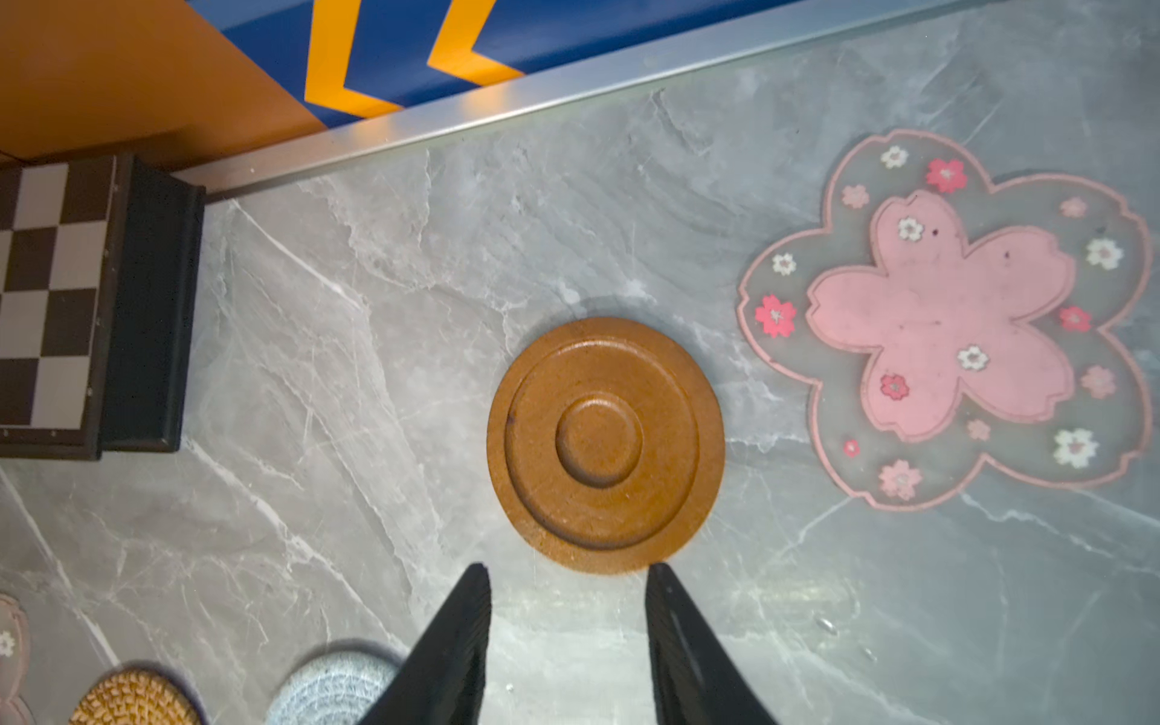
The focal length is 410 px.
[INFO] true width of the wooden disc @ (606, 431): 10.9 centimeters.
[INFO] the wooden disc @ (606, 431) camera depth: 19.2 centimeters.
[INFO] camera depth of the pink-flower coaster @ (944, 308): 17.5 centimeters.
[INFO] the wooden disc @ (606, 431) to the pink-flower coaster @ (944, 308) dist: 15.5 centimeters.
